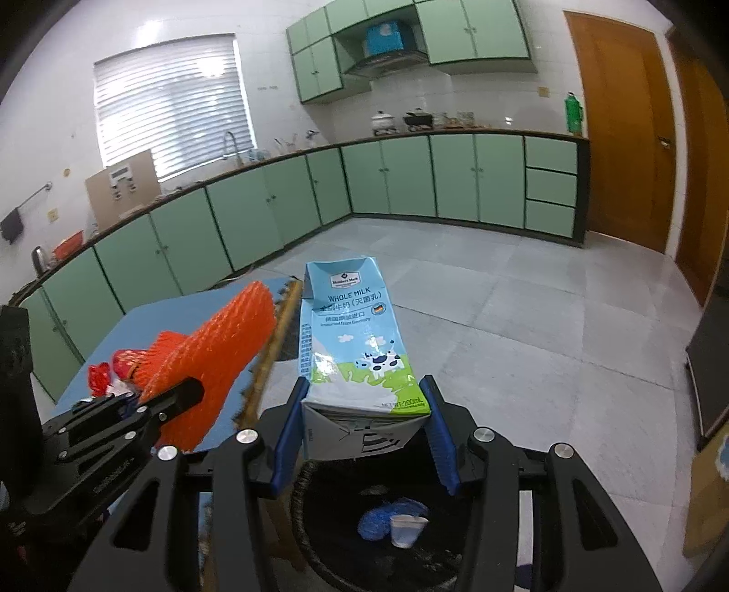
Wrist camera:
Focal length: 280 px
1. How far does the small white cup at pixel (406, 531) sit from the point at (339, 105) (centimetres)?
355
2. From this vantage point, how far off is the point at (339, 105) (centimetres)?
258
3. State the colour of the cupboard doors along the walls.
The cupboard doors are light green.
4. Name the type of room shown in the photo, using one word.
Kitchen
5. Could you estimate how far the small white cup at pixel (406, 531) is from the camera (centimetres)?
47
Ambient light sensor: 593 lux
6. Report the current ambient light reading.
The ambient light sensor reads 593 lux.
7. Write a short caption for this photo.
Gripper holding a milk carton
